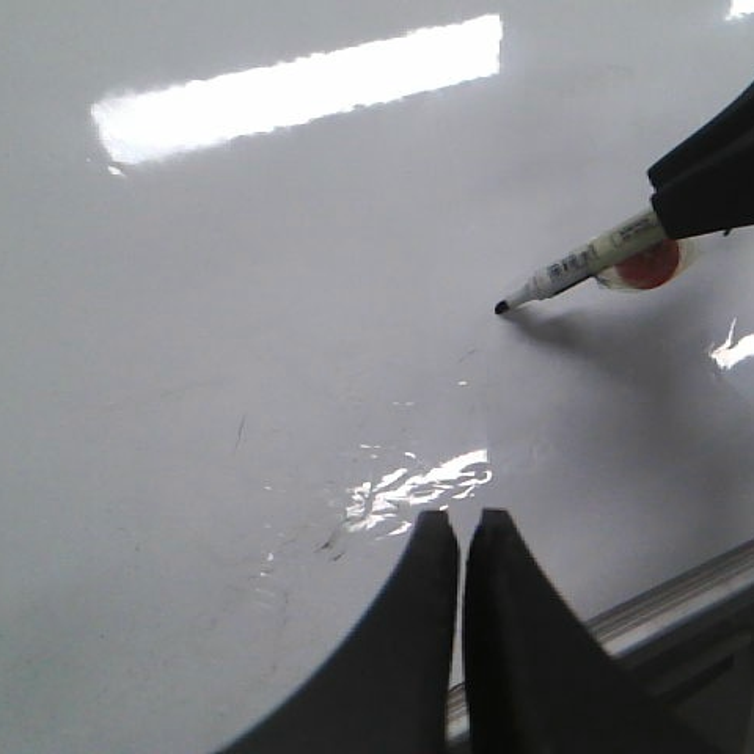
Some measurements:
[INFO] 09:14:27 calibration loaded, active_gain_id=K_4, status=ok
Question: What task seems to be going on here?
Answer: A robot seems to be using a marker to write or draw on a whiteboard.

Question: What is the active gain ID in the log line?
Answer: The active gain ID is K_4.

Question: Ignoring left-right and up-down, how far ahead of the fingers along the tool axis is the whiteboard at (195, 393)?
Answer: I'd say 0.182 m.

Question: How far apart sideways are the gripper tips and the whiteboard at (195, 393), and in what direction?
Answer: 0.101 m to the left, approximately.

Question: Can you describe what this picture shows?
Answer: A black gripper holds a marker with a dark tip against a glossy, mostly blank white surface, with a round red object beside it and another pair of dark gripper fingers at the bottom edge.

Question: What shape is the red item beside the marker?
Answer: Round, like a disc

